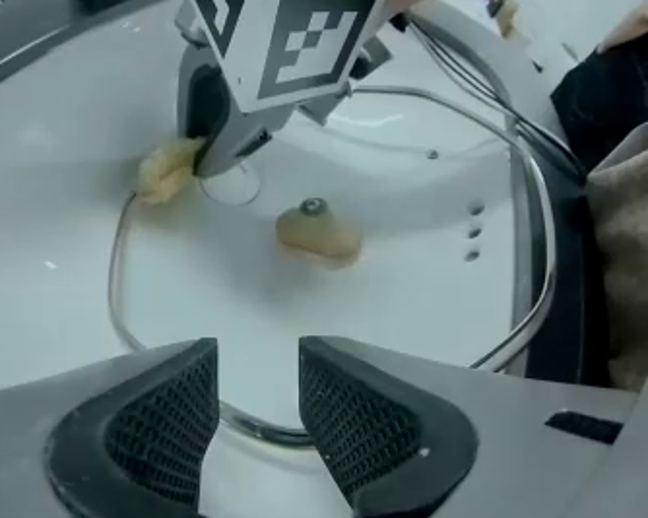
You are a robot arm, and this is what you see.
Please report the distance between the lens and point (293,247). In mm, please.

251 millimetres.

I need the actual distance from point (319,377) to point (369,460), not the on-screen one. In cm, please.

3.3 centimetres.

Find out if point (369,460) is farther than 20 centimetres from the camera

Nope.

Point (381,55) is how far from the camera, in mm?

183 millimetres.

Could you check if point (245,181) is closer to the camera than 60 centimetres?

Yep.

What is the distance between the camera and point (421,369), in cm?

9.1 centimetres.

